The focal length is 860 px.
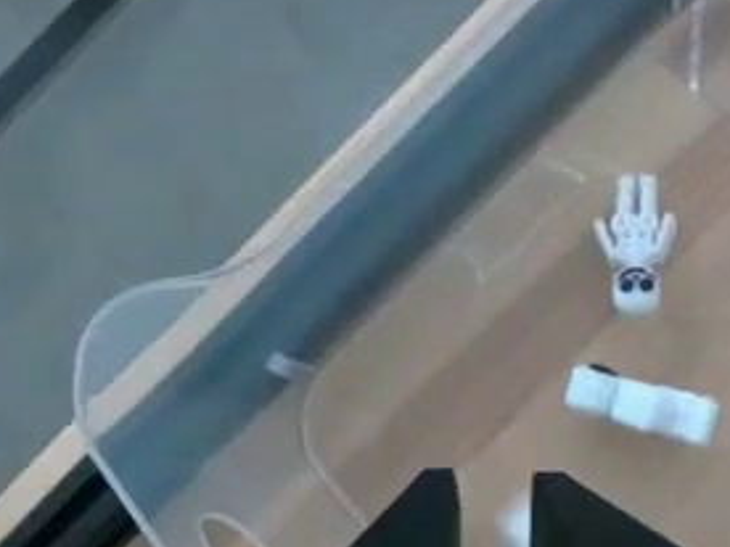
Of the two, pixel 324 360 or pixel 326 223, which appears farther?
pixel 324 360

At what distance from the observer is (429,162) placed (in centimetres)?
22.6

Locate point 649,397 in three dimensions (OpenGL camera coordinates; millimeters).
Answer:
(67, -29, -197)

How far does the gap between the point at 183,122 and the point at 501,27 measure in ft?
4.01

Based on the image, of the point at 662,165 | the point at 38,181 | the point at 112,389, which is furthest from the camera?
the point at 38,181

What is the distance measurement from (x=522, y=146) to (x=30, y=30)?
59.79 inches

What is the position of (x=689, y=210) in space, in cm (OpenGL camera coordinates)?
(8.3, 1.6, -21.6)

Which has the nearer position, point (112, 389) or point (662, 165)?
point (112, 389)

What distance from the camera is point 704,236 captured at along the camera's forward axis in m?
0.21

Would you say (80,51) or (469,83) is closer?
(469,83)

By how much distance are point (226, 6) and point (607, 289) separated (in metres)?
1.29

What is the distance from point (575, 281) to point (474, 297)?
0.03 meters

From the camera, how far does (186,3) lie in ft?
4.72

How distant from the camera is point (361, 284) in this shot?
23.4cm

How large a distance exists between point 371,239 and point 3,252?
1337 mm

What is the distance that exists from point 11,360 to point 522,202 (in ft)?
4.22

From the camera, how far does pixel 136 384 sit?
0.670ft

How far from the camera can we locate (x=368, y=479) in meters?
0.23

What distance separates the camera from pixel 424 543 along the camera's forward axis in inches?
3.17

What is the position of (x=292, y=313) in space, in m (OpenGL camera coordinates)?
(-0.019, -0.011, -0.227)

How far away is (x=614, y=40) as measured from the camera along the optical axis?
23.1cm

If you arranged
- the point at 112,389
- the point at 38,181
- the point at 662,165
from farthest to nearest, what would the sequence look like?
the point at 38,181
the point at 662,165
the point at 112,389

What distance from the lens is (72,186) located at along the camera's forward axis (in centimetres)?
141.8
